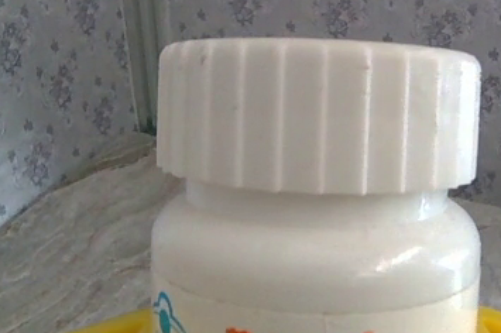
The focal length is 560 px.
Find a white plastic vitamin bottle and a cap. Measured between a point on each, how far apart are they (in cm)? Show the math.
White plastic vitamin bottle: pixel (316, 254), depth ≈ 5.5 cm
Cap: pixel (270, 114), depth ≈ 5.5 cm
Difference across the image ≈ 1.5 cm
Depth difference = 5.5 - 5.5 = 0.0 cm
Total distance = √(difference across the image² + depth difference²) = √(1.5² + 0.0²) = 1.5 cm
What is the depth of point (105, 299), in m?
0.47
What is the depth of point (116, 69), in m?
0.69
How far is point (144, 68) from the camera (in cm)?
71.9
